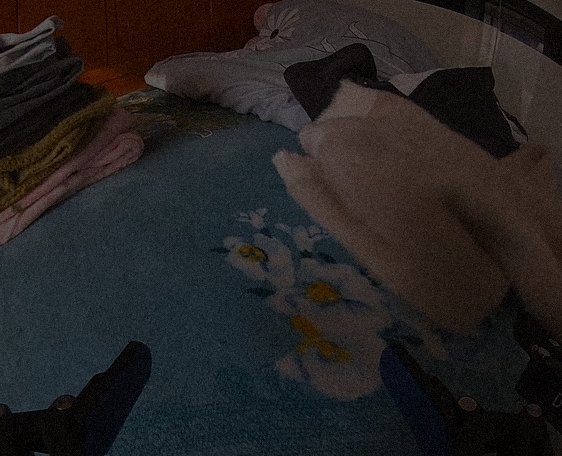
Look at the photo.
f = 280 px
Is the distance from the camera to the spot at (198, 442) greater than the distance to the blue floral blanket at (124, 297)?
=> No.
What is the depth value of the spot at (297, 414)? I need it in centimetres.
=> 12.3 cm.
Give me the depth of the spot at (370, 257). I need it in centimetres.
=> 19.9 cm.
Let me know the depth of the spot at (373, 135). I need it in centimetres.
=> 25.3 cm.
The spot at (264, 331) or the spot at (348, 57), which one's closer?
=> The spot at (264, 331).
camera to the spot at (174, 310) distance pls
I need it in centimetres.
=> 17.0 cm.
